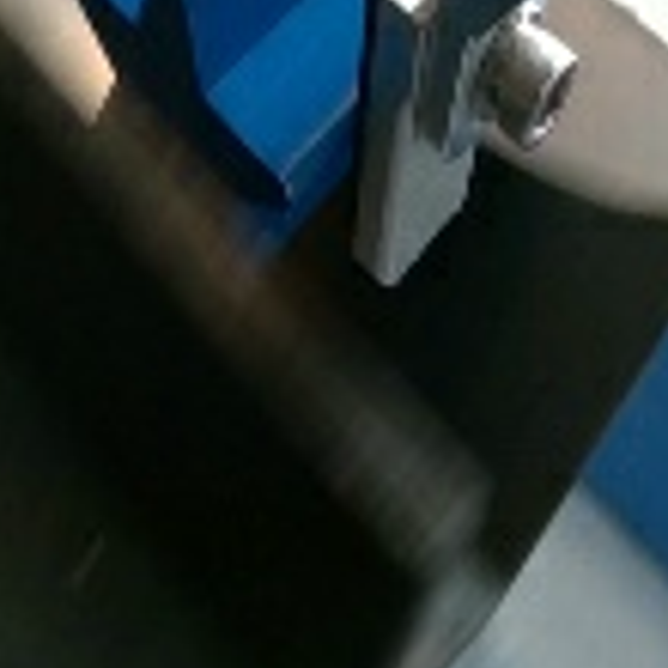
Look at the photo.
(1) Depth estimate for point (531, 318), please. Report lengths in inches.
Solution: 7 in
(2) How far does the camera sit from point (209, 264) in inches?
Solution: 4 in
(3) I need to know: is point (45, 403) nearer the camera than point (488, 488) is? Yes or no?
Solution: yes
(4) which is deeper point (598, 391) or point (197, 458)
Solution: point (598, 391)
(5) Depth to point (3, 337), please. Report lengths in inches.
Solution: 5 in
